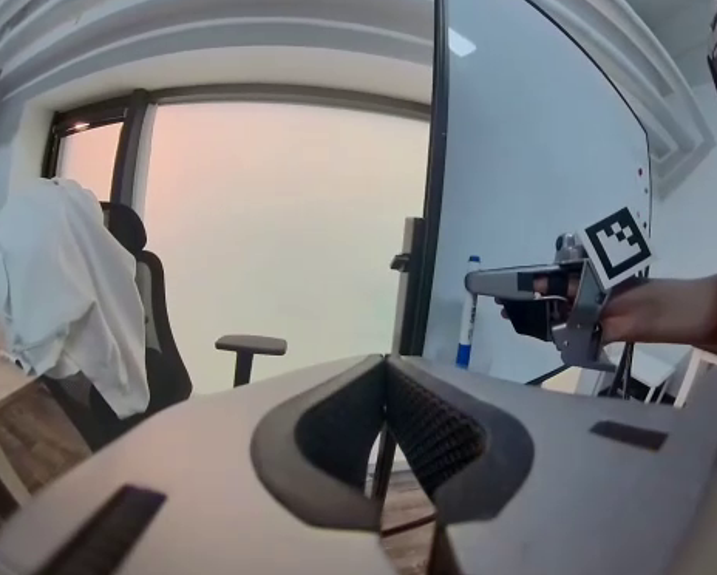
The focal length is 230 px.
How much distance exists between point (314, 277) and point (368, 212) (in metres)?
0.403

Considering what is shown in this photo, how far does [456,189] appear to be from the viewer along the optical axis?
0.894 feet

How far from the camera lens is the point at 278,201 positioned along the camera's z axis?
1.007 m

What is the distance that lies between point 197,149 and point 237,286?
0.709 meters

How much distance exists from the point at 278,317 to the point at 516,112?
1.178 m

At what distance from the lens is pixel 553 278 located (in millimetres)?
184

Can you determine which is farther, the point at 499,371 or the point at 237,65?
the point at 237,65

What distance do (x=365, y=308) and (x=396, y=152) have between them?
79.1 centimetres

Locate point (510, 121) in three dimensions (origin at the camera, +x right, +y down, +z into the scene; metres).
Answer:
(0.241, -0.255, 0.263)

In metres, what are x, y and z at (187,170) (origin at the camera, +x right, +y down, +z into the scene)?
(-0.854, -0.531, 0.920)

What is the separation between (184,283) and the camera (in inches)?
41.59

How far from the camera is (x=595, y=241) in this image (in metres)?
0.146

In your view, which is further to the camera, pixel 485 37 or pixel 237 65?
pixel 237 65

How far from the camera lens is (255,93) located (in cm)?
81.9

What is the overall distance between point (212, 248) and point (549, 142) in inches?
50.88

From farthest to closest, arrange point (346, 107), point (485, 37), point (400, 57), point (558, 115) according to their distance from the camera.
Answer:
point (346, 107) → point (400, 57) → point (558, 115) → point (485, 37)

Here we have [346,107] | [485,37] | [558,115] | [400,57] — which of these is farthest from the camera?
[346,107]

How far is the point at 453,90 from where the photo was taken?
23.2 centimetres

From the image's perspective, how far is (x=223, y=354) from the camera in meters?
1.167

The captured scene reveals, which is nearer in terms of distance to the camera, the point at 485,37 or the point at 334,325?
the point at 485,37

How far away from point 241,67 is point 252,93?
0.514 ft

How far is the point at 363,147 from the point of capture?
973mm

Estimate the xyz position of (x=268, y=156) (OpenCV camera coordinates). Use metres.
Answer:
(-0.435, -0.592, 0.947)
